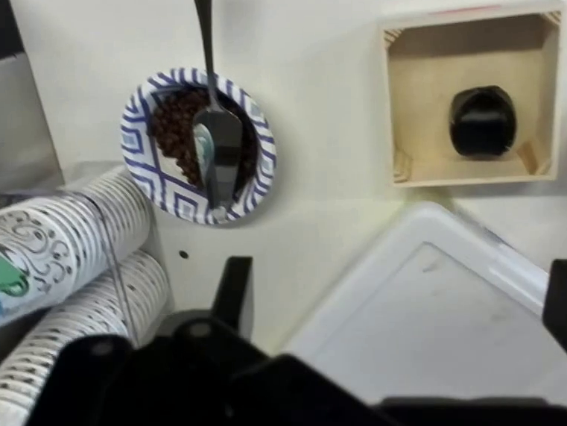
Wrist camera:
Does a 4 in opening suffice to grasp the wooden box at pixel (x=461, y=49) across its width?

Nope

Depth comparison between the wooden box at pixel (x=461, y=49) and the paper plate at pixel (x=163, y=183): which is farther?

paper plate

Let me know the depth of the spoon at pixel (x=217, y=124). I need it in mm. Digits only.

492

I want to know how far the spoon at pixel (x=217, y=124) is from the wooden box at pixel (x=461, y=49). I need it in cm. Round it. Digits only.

22

